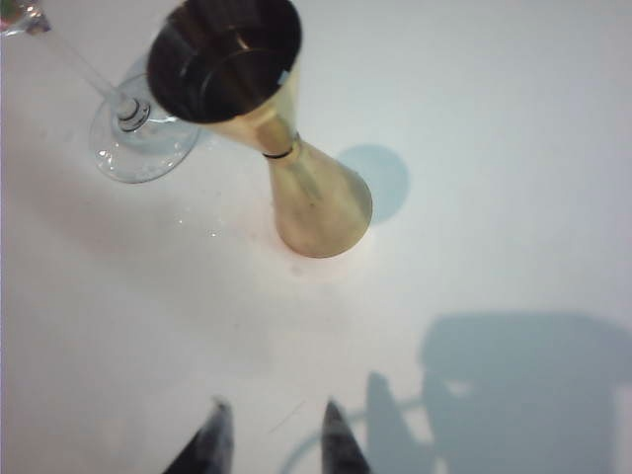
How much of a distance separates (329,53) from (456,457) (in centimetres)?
21.7

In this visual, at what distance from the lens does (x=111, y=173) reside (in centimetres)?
27.0

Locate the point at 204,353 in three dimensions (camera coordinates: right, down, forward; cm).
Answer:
(-5.8, 5.9, 22.5)

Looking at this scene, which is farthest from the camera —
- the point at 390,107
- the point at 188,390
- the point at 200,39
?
the point at 390,107

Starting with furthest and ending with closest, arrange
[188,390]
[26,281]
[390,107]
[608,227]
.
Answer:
[26,281], [390,107], [188,390], [608,227]

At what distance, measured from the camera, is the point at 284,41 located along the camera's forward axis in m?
0.125

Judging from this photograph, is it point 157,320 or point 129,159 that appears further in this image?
point 129,159

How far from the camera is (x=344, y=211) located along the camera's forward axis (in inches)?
8.12

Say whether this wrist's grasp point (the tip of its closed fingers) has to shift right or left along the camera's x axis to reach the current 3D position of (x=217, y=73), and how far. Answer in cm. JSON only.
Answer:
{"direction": "left", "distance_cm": 2.2}

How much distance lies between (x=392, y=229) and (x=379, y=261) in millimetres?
17

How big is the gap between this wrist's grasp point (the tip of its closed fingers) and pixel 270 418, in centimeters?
12.3

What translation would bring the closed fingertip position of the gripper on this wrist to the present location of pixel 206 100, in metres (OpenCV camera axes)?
(-0.025, -0.077, 0.038)

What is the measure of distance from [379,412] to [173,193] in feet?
0.530

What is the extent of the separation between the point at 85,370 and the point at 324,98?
195 millimetres

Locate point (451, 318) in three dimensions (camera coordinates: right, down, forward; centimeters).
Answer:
(5.9, 3.7, 20.3)

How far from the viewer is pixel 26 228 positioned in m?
0.275

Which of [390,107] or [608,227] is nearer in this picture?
[608,227]

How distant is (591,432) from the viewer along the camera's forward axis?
0.179 metres

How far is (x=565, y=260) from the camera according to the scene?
7.85 inches

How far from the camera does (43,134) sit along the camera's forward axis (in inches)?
11.56

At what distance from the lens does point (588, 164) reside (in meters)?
0.209

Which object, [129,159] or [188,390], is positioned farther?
[129,159]

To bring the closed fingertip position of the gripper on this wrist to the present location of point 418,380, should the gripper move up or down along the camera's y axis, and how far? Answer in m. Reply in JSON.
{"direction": "down", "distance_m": 0.027}

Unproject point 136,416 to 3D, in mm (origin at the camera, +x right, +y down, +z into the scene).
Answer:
(-92, 89, 224)

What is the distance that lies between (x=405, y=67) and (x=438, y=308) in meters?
0.132

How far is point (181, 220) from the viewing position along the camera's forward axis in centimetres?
25.1

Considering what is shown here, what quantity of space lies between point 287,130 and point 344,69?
131 mm
